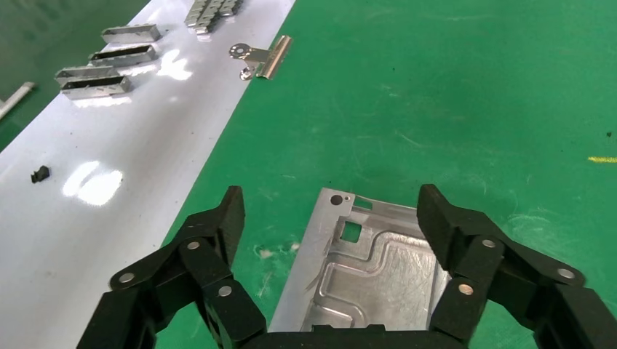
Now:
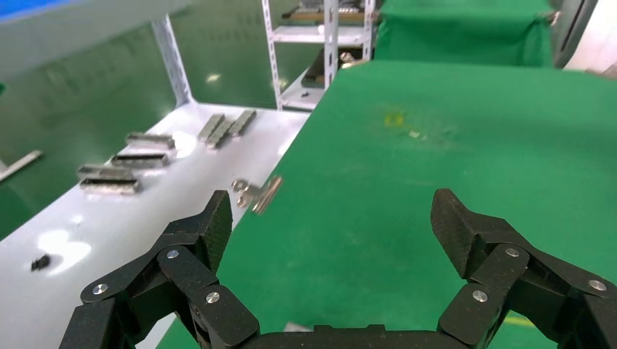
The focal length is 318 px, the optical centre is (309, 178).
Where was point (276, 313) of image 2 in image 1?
[304, 183]
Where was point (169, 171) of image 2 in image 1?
[158, 64]
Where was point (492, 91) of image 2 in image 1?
out of view
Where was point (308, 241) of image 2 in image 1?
[333, 101]
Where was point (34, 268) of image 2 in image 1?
[35, 180]
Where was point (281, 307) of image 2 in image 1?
[309, 176]
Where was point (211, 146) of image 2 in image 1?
[202, 30]
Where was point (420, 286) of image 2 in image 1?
[485, 136]
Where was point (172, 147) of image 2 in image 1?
[157, 39]
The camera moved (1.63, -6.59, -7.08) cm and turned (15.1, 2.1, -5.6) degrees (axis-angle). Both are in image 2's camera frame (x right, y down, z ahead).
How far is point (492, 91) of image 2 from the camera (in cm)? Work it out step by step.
Same point in image 1: out of view, so can't triangulate
Depth: about 63.0 cm
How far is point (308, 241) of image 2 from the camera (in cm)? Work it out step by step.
Same point in image 1: (333, 101)
Lens distortion: small
Corrected for the turn = (333, 101) rotated by (-15.1, -2.1, 5.6) degrees = (324, 188)
Parallax in y = 188 - 241 = -53 px
Pixels from centre = 188 - 178 = 10 px
Depth = (focal length * move down - pixels from centre * move ahead) / parallax = (318 * (-6.59) - 10 * (-7.08)) / (-53) = (-2095.62 - (-70.8)) / (-53) = -2024.82 / (-53) = 38.2 cm
